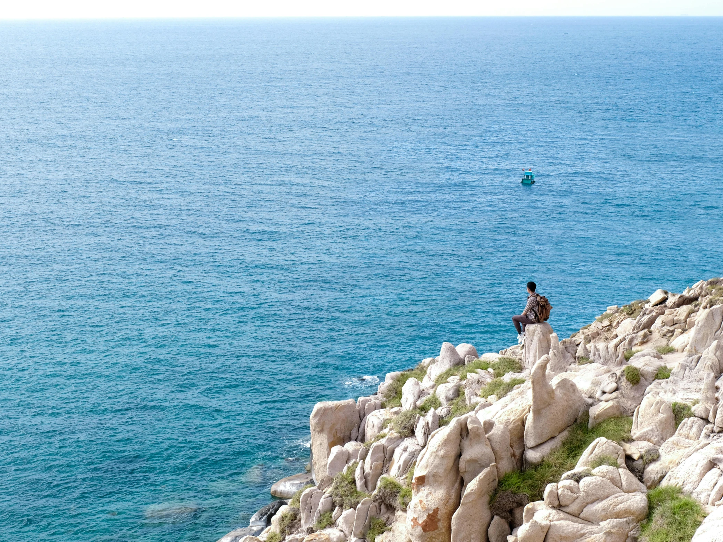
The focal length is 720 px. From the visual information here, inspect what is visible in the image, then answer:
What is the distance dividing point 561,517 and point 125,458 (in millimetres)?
49652

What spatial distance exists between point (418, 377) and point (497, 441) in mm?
20405

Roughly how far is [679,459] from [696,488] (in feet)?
5.66

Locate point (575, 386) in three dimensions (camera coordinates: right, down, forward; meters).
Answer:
(10.60, 5.74, 35.56)

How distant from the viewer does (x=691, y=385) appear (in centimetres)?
3468

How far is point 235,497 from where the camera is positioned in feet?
202

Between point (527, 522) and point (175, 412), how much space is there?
52.5m

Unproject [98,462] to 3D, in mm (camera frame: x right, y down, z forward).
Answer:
(-24489, 17843, 67465)

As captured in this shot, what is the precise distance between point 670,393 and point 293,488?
34.6 meters

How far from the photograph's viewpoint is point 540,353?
43.4 metres

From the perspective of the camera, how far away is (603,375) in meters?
38.0

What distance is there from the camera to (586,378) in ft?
127

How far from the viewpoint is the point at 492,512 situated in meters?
32.3

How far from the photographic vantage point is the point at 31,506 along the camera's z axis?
6172 centimetres

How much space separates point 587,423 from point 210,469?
41051mm

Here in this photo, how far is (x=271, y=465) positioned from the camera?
6560 cm

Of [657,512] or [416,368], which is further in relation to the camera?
[416,368]

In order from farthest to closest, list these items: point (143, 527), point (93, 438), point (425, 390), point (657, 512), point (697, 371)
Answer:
point (93, 438) → point (143, 527) → point (425, 390) → point (697, 371) → point (657, 512)

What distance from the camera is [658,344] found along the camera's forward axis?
140 ft

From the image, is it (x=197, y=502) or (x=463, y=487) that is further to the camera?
(x=197, y=502)

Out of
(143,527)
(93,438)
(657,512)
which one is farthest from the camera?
(93,438)

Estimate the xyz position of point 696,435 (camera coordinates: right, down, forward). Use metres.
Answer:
(14.67, 7.23, 31.26)

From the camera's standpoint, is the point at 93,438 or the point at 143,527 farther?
the point at 93,438
